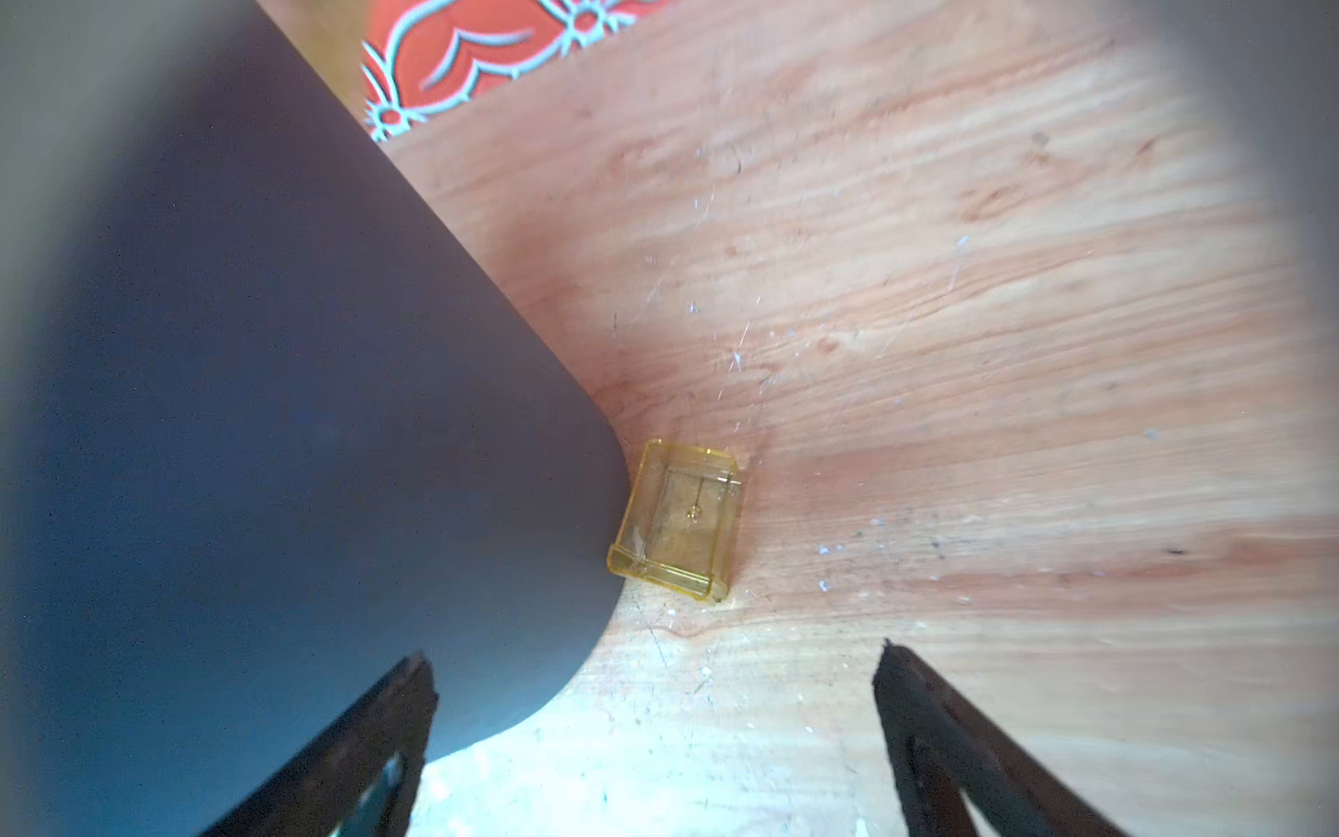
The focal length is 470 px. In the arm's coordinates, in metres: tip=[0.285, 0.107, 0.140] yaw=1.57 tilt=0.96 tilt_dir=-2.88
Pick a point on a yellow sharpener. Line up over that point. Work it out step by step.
Yellow sharpener: pixel (676, 533)
Where the gripper would land: (757, 665)
Error right in the picture ≈ -0.035 m
Error up in the picture ≈ 0.054 m
Picture right, in the arm's axes = (cos(yaw), sin(yaw)) = (cos(1.57), sin(1.57)) = (0.001, 1.000)
Picture up, in the arm's axes = (-sin(yaw), cos(yaw)) = (-1.000, 0.001)
Move = error right × picture right + error up × picture up = -0.035 × (0.001, 1.000) + 0.054 × (-1.000, 0.001) = (-0.054, -0.035) m
Target = tip + move = (0.285, 0.107) + (-0.054, -0.035) = (0.231, 0.072) m
Distance to move = √((-0.054)² + (-0.035)²) = 0.064 m
Lined up to begin with (within 0.02 m)? 0.064 ≥ 0.02, so no
